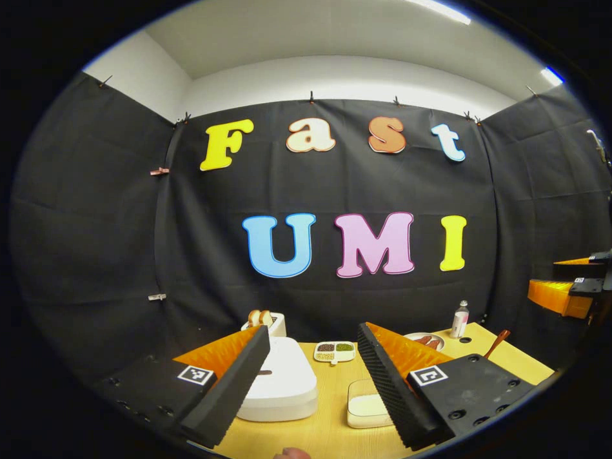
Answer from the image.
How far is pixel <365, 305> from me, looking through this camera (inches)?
31.7 in
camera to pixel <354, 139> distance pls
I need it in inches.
35.1 in
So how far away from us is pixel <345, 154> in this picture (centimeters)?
89.6 cm
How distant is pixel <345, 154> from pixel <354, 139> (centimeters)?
10.5 cm
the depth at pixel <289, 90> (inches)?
40.4 in
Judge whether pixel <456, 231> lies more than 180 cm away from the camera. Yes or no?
No
